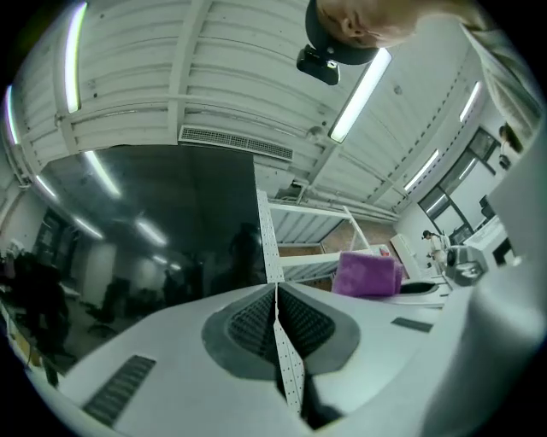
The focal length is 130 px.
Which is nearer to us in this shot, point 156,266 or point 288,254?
point 156,266
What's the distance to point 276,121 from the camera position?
approx. 130 cm
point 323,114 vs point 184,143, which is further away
point 323,114
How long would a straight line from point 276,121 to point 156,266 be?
approx. 169 cm
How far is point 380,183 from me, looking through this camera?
approx. 226 cm
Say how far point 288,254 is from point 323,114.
approx. 179 cm
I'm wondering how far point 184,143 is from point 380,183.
approx. 346 cm
